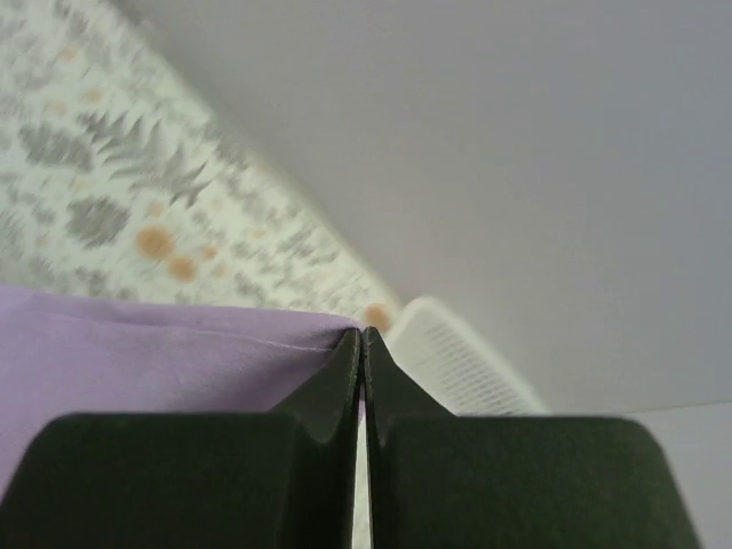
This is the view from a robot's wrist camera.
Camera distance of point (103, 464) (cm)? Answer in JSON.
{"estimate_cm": 3.2}

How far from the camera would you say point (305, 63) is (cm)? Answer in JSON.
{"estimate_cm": 50.3}

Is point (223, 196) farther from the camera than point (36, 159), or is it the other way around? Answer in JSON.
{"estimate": "point (223, 196)"}

